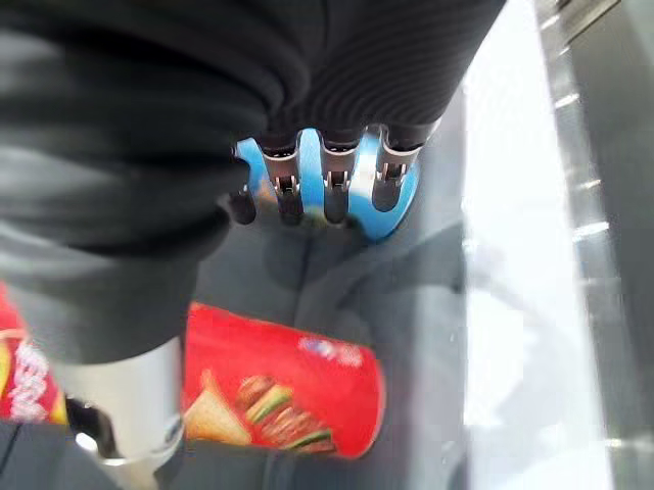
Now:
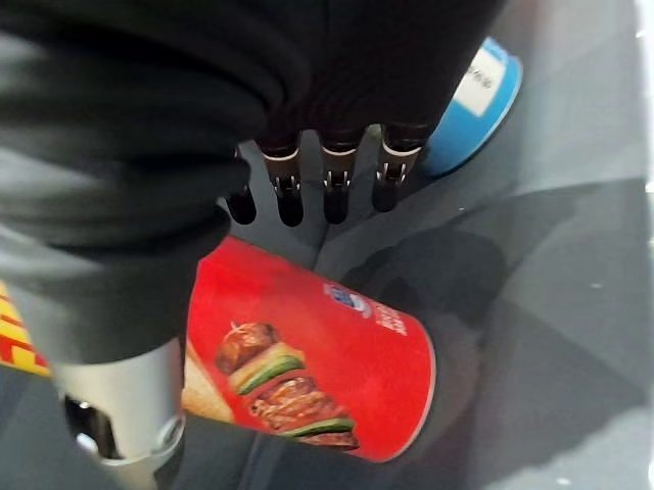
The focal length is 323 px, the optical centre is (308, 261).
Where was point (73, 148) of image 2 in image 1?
on the gripper
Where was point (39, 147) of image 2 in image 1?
on the gripper
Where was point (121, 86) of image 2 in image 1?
on the gripper
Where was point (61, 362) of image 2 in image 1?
on the gripper
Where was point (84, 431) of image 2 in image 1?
on the gripper
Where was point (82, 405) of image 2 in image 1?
on the gripper
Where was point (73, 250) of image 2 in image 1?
on the gripper
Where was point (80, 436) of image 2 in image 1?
on the gripper
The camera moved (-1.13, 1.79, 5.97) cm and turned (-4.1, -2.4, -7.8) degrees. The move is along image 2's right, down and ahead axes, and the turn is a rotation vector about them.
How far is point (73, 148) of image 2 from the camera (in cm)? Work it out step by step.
Match in image 1: it moves with the camera, so can't triangulate
Estimated depth ~ 4.4 cm
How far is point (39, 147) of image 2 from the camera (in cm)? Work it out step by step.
Match in image 1: it moves with the camera, so can't triangulate
Estimated depth ~ 4.4 cm
